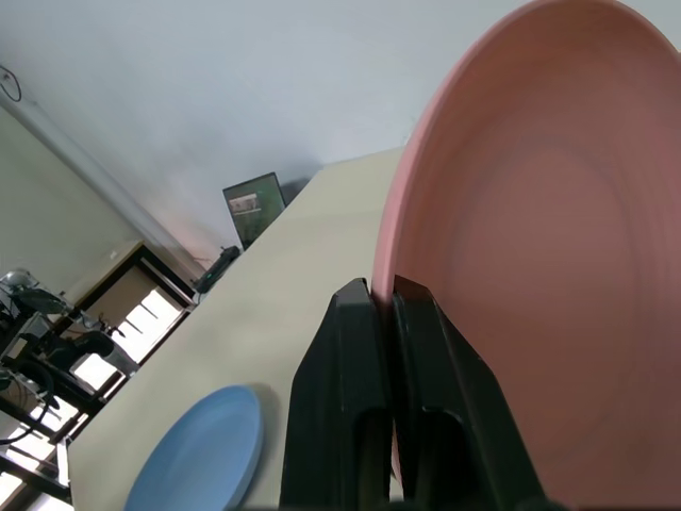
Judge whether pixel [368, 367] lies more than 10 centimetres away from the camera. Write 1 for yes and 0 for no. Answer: 0
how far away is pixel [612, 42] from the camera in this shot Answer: approx. 13.2 centimetres
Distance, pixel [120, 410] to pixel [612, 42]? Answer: approx. 81.4 centimetres
